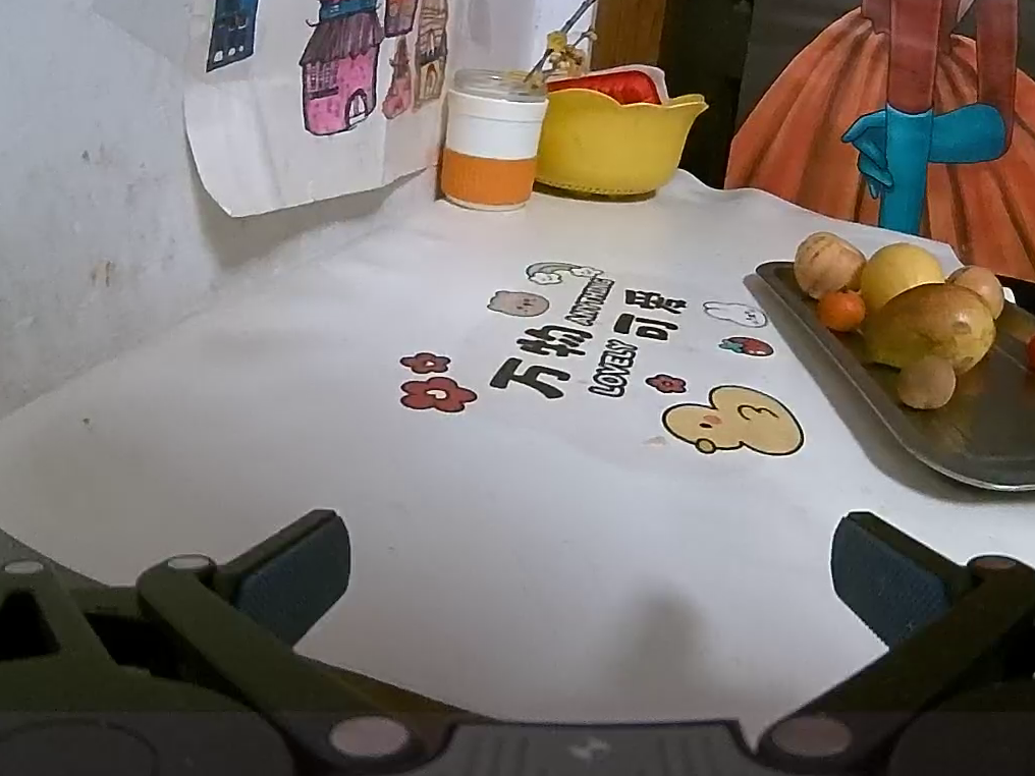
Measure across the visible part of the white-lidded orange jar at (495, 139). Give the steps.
Physical size: about 7.6 cm
Edges: (446, 135), (538, 144)
Apparent size = sqrt((538 - 446)^2 + (144 - 135)^2) = 92 px
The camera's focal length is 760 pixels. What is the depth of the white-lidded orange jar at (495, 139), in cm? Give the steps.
Depth = focal length * physical size / apparent size = 760 * 7.6 / 92 = 62.8 cm
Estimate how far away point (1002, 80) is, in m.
0.954
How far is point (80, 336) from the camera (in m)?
0.260
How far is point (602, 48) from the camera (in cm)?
82.4
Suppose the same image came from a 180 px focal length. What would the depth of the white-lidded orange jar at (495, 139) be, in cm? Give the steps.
Depth = focal length * physical size / apparent size = 180 * 7.6 / 92 = 14.9 cm
